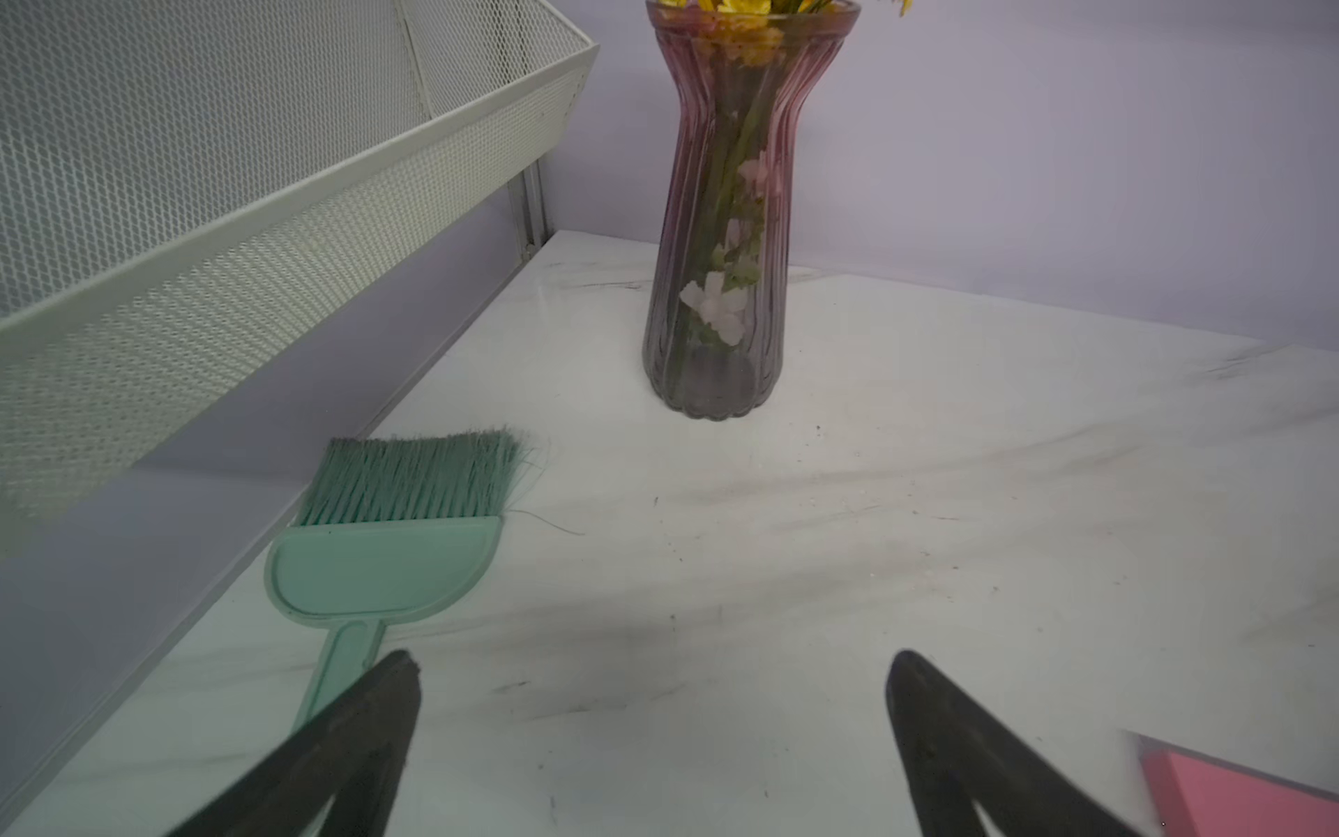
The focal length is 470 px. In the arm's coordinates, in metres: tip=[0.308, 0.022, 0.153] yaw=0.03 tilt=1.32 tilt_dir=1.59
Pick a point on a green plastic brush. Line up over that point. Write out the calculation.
Green plastic brush: at (385, 557)
Where the gripper would land: (652, 827)
Gap right in the picture ≈ -0.146 m
Gap up in the picture ≈ 0.106 m
Picture right, in the arm's axes = (cos(yaw), sin(yaw)) = (cos(0.03), sin(0.03)) = (1.000, 0.030)
Picture up, in the arm's axes = (-sin(yaw), cos(yaw)) = (-0.030, 1.000)
Move = gap right × picture right + gap up × picture up = -0.146 × (1.000, 0.030) + 0.106 × (-0.030, 1.000) = (-0.149, 0.102) m
New position = tip + move = (0.308, 0.022) + (-0.149, 0.102) = (0.159, 0.124) m
Length of the move = √((-0.149)² + 0.102²) = 0.181 m
Lined up before the move (within 0.02 m)? 0.181 ≥ 0.02, so no
